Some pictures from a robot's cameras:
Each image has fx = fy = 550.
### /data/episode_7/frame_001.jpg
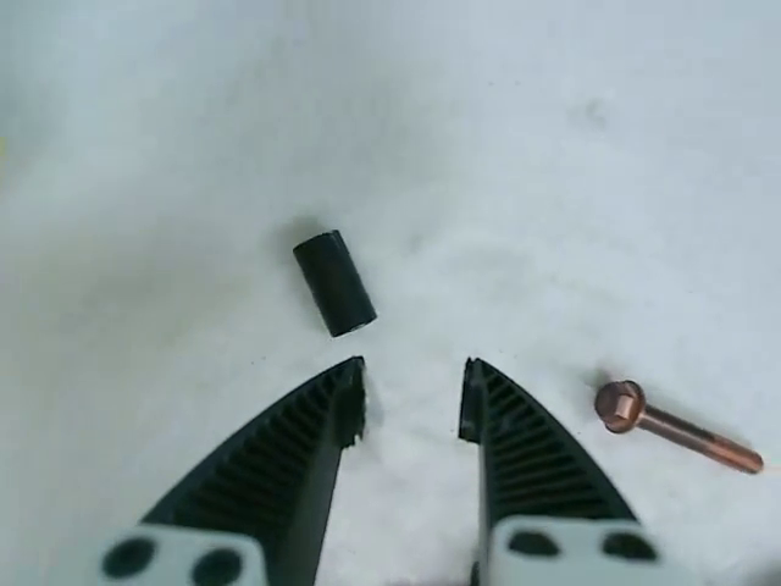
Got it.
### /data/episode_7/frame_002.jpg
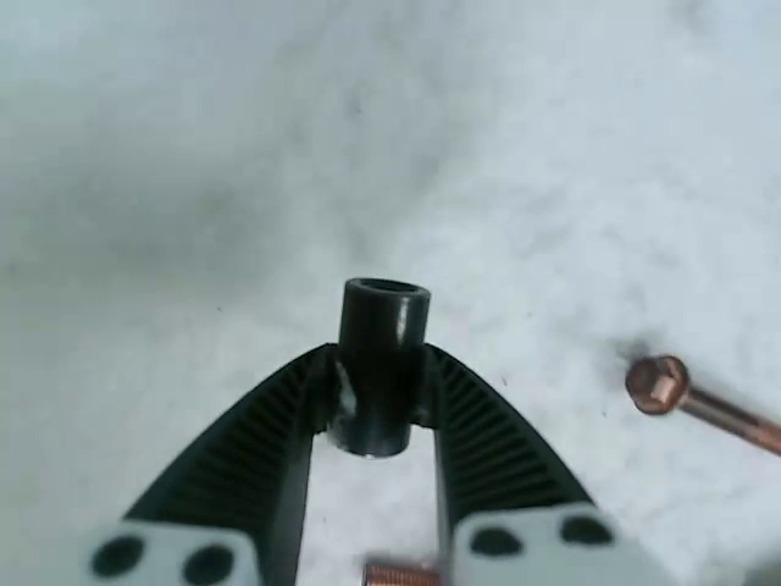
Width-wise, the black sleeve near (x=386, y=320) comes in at 0.02 metres.
